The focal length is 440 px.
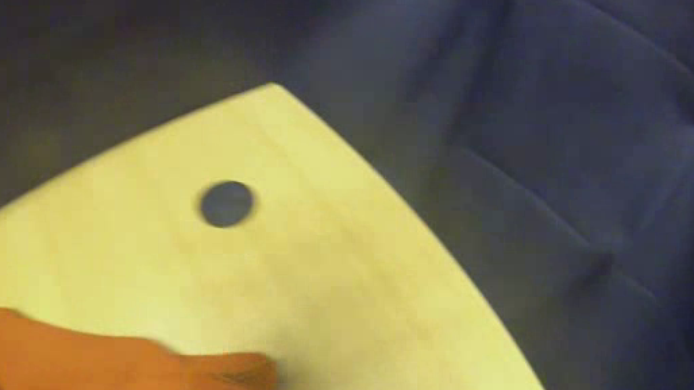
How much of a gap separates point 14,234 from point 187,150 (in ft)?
0.689

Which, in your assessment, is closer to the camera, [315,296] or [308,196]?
[315,296]

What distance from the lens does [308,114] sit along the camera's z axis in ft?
1.617

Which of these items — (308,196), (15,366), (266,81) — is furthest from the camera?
(266,81)

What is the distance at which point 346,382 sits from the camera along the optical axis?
0.292 metres

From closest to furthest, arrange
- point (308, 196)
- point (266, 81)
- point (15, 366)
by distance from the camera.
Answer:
point (15, 366) < point (308, 196) < point (266, 81)

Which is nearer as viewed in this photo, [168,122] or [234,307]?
[234,307]

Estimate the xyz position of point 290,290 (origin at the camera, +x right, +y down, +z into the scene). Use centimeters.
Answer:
(-4.5, 8.7, 33.9)

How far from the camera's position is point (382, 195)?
420 millimetres

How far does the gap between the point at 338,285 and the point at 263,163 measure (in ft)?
0.534

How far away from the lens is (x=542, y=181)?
2.054 ft

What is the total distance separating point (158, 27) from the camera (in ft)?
1.091

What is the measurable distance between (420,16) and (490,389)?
17.93 inches

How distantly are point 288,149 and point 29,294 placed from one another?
0.304 m

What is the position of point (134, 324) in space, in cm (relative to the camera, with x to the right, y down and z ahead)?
(-16.9, 11.4, 30.2)

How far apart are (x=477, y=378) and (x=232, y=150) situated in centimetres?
33.3

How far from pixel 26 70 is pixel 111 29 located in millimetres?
78

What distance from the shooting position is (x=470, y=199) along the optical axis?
723mm

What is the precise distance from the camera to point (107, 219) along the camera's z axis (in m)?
0.371

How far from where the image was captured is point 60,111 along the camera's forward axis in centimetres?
33.3

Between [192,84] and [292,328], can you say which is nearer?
[292,328]

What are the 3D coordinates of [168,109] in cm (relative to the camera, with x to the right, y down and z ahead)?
(-18.2, -11.3, 44.1)

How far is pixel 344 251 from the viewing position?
371 mm
